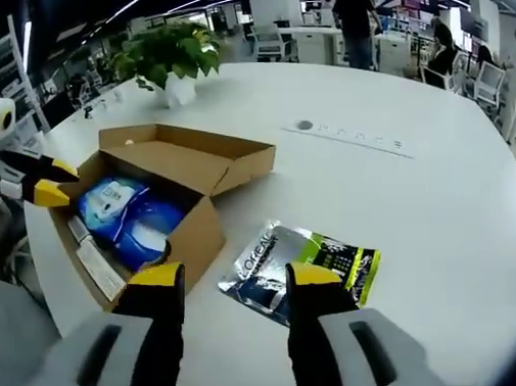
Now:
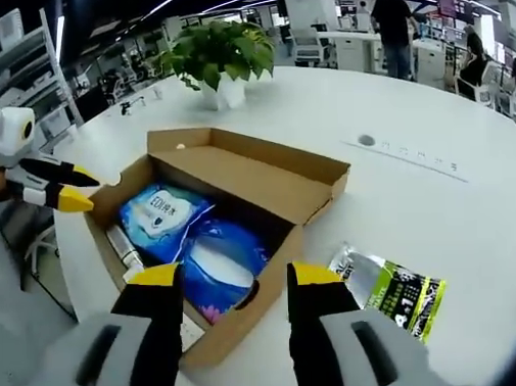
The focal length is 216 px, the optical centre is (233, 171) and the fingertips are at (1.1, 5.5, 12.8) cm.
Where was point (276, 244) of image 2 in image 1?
[186, 212]
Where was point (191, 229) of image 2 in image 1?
[130, 209]
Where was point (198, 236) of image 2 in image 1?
[138, 215]
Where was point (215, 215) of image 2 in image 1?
[151, 197]
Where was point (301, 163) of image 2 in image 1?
[223, 147]
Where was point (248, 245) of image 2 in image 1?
[173, 218]
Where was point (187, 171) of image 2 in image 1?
[129, 161]
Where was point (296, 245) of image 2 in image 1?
[208, 214]
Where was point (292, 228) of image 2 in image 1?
[201, 198]
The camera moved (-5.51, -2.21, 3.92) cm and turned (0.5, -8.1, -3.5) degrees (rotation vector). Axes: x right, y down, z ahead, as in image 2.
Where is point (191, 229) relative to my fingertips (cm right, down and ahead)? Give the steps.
In image 1: (130, 209)
Lens distortion: too large to triangulate
Depth ~ 24.7 cm
Right of the camera ~ -5.0 cm
Down from the camera ~ 6.9 cm
From the fingertips = (right, down, depth) - fingertips = (-5.0, 6.9, 24.7) - (1.1, 5.5, 12.8) = (-6.1, 1.4, 11.9) cm
If I closed now, would that point be between the fingertips? no
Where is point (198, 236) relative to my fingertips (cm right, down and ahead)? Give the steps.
In image 1: (138, 215)
Lens distortion: too large to triangulate
Depth ~ 25.1 cm
Right of the camera ~ -4.2 cm
Down from the camera ~ 7.9 cm
From the fingertips = (right, down, depth) - fingertips = (-4.2, 7.9, 25.1) - (1.1, 5.5, 12.8) = (-5.3, 2.4, 12.3) cm
If I closed now, would that point be between the fingertips? no
